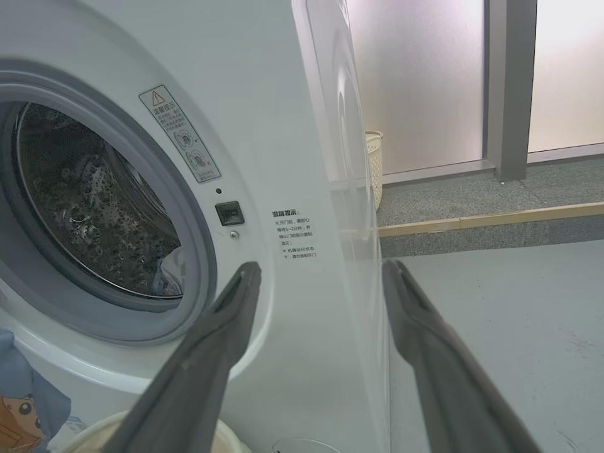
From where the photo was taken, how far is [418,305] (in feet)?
0.261

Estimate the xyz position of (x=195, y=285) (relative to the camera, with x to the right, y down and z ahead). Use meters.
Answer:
(-0.113, 0.063, 0.334)

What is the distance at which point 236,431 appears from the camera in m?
0.431

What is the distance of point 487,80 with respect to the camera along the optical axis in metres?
0.985

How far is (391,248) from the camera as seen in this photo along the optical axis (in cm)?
95.4

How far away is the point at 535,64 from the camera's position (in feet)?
2.772

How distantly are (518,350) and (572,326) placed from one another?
13.7cm

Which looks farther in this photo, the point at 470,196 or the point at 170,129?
the point at 470,196

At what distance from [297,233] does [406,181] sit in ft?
3.172

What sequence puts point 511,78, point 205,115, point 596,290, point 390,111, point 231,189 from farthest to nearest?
point 390,111, point 511,78, point 596,290, point 231,189, point 205,115

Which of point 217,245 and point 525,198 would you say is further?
point 525,198

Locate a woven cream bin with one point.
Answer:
(375, 164)

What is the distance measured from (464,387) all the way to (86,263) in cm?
56.6

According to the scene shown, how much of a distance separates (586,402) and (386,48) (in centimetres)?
105.0

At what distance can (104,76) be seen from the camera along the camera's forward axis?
24.6 cm

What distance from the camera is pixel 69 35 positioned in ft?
0.771

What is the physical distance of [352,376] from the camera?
32.6cm

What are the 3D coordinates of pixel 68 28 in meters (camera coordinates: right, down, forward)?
(-0.176, -0.149, 0.232)

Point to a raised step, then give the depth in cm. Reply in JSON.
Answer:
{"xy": [548, 218], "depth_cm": 81.1}
